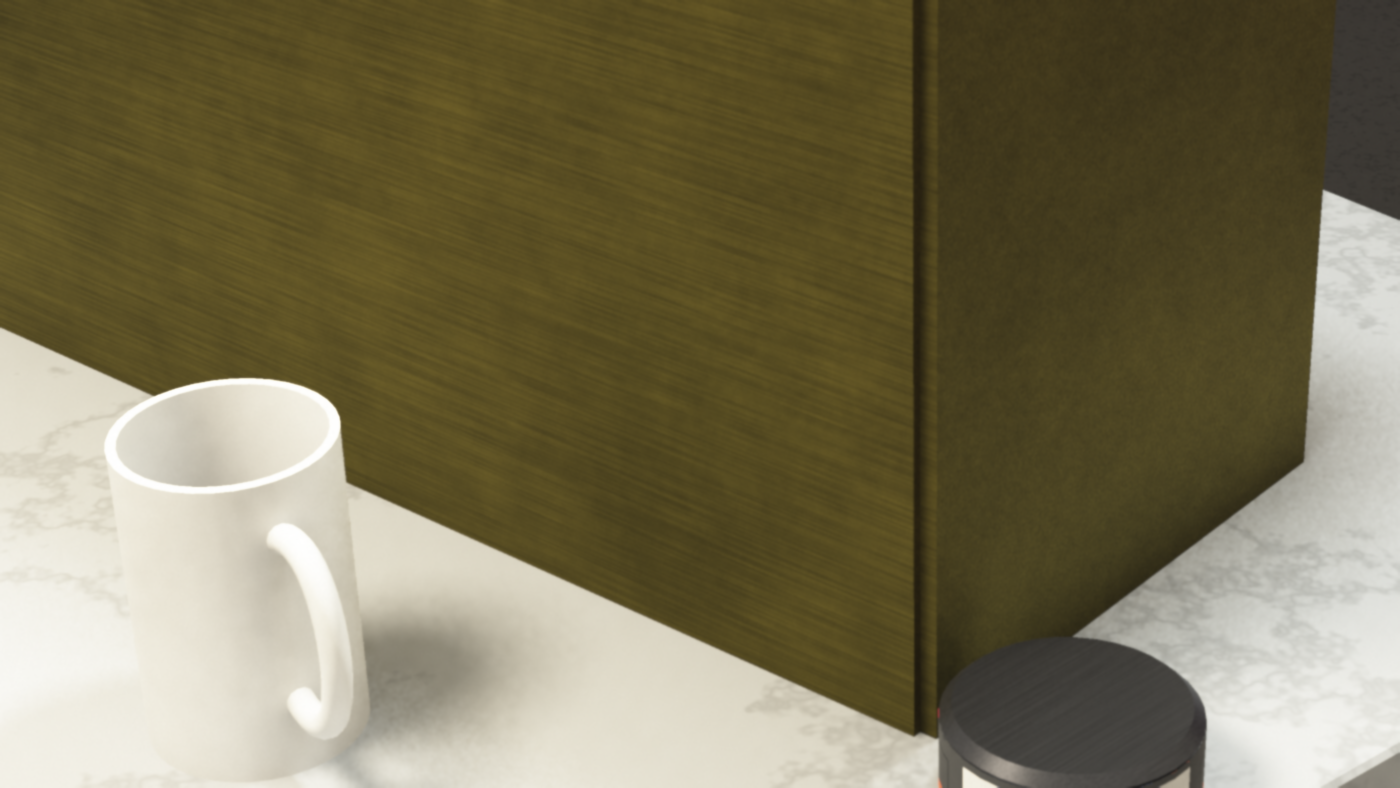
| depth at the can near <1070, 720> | 0.93 metres |
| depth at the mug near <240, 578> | 0.94 metres |
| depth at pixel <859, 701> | 1.00 metres |
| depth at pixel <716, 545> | 1.01 metres |
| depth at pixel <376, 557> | 1.10 metres |
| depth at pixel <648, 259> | 0.98 metres |
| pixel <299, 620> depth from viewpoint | 0.95 metres |
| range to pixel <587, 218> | 0.99 metres |
